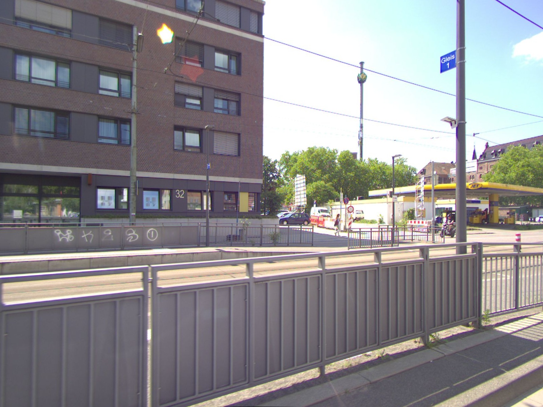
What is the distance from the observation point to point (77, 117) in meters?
19.7

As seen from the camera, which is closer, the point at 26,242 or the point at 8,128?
the point at 26,242

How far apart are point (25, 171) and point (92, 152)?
427 cm

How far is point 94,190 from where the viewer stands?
782 inches

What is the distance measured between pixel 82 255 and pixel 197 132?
15.8 metres

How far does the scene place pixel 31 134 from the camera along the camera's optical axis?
18.1m

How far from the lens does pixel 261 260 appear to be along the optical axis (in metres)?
10.5

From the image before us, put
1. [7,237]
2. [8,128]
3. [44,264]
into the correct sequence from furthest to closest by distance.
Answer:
[8,128] → [7,237] → [44,264]

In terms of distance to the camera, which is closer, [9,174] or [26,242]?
[26,242]

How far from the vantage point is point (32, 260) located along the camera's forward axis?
8.49 metres

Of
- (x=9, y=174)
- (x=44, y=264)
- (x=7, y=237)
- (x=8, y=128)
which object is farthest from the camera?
(x=9, y=174)

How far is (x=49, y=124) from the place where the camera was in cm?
1878

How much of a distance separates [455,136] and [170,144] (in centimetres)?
2033

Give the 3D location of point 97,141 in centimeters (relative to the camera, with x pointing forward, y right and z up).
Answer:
(1982, -1053, 361)

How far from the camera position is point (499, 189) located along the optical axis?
51.2 metres

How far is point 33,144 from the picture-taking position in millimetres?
18137

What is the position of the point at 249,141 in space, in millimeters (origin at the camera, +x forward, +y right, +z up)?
(25280, -1665, 4465)

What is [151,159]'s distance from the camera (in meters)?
21.4

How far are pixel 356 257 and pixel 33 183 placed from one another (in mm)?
19580

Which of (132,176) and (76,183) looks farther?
(76,183)

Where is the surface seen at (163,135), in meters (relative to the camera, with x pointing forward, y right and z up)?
(21.87, -7.17, 4.34)

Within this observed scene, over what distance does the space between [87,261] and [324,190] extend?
6882 centimetres

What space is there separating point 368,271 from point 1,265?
31.0 ft
